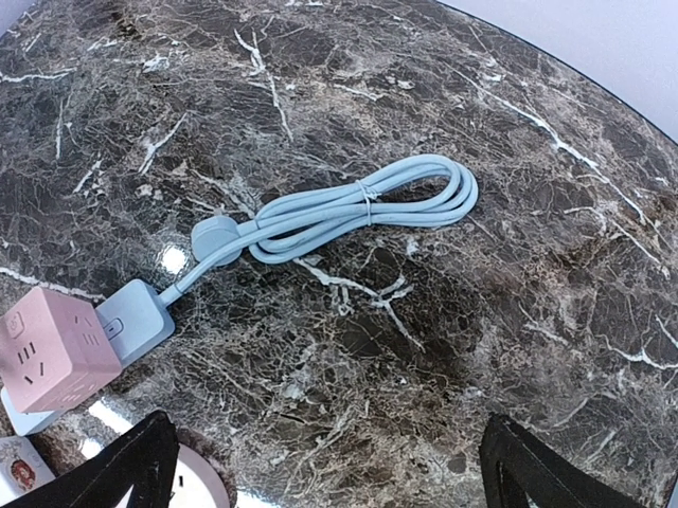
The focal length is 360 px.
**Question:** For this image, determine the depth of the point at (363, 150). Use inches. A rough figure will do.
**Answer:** 12

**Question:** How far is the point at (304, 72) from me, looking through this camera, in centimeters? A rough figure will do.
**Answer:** 32

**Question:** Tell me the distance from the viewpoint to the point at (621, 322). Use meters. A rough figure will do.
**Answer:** 0.26

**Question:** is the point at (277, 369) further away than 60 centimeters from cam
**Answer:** no

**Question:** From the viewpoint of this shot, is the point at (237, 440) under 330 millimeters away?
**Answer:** yes

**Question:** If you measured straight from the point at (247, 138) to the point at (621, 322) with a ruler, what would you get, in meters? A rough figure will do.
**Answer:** 0.38

